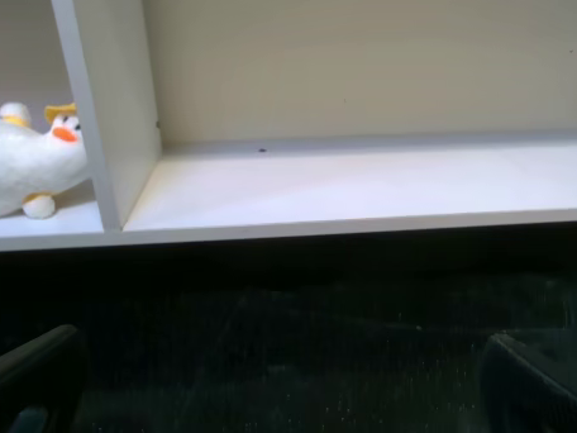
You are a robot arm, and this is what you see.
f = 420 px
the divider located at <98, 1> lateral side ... Left.
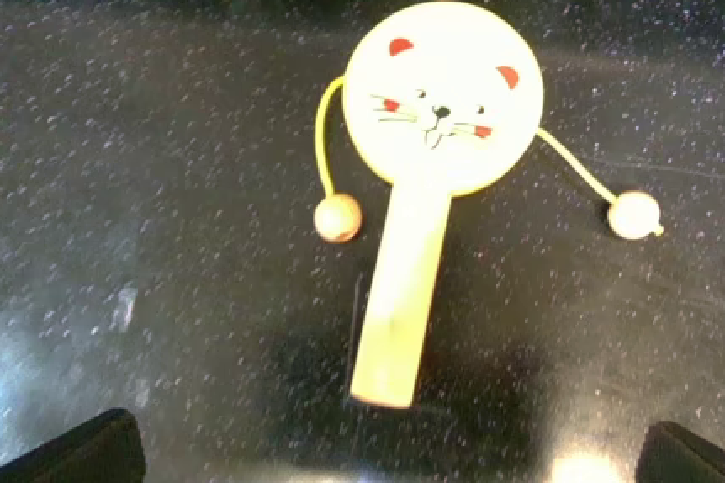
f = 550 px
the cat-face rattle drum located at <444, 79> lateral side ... Right.
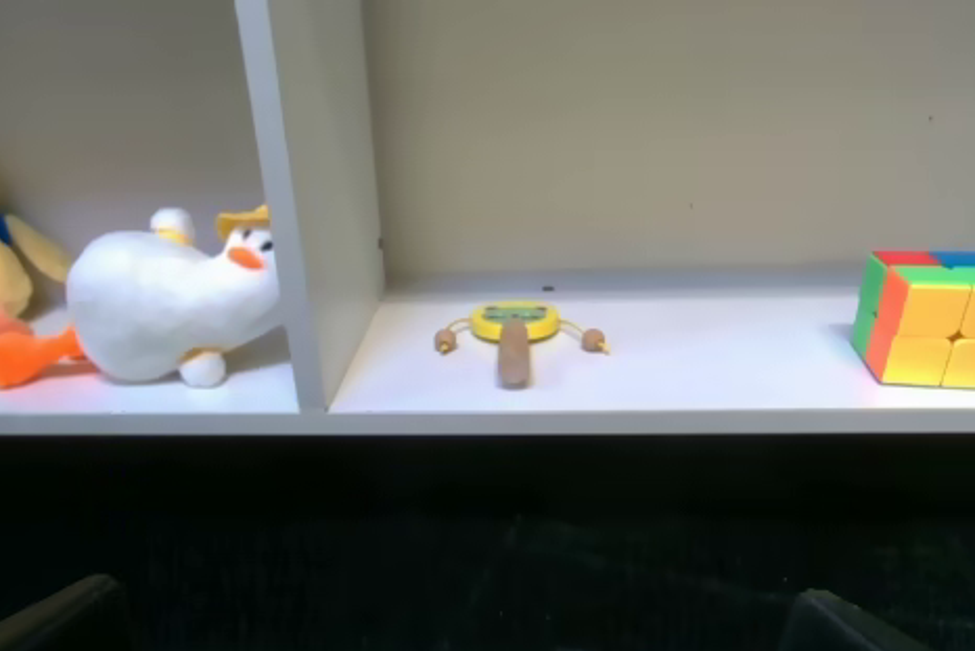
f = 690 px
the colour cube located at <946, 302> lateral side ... Right.
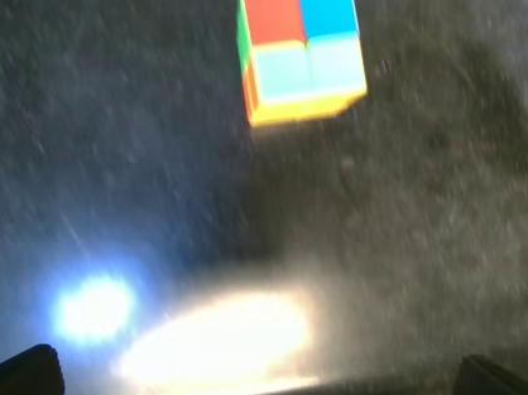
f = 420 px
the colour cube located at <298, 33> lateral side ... Right.
